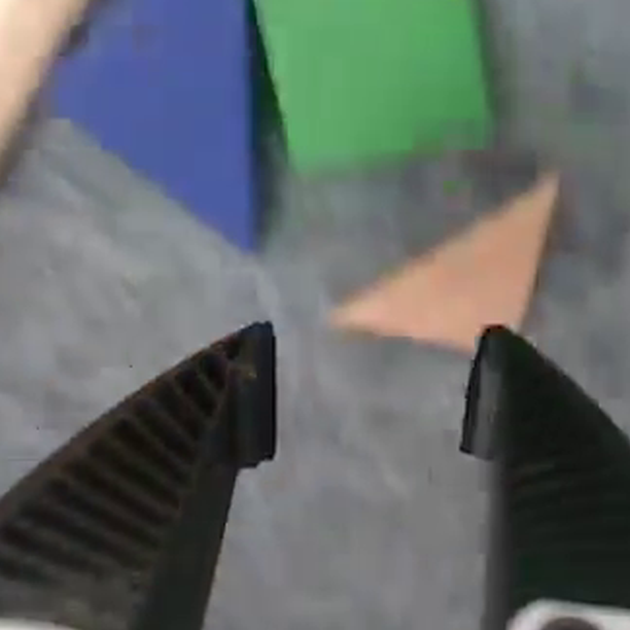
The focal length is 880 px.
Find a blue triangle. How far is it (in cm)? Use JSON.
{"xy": [156, 76], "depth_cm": 14.7}
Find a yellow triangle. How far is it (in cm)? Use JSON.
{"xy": [471, 284], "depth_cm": 16.2}
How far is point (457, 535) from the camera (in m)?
0.191
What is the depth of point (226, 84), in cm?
14.8
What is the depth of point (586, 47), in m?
0.155
